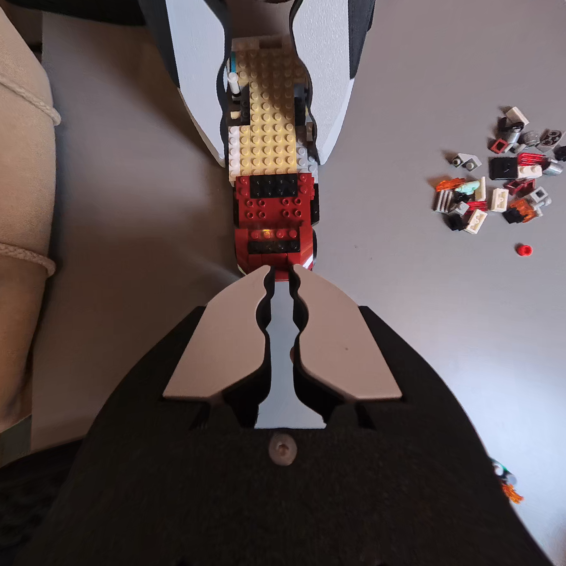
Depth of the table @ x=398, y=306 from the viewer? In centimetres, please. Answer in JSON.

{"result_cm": 17.8}

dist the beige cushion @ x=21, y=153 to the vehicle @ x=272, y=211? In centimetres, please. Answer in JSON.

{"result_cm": 16.3}

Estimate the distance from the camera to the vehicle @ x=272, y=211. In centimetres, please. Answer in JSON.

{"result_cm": 16.0}

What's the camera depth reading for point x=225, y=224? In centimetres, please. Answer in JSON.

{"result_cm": 18.8}

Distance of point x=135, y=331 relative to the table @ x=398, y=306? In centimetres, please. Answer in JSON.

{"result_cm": 20.4}

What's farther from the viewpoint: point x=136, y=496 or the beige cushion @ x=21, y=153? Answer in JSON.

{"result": "beige cushion @ x=21, y=153"}

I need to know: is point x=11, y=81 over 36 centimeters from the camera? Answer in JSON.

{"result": false}

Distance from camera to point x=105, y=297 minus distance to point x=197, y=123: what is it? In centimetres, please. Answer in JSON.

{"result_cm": 3.9}

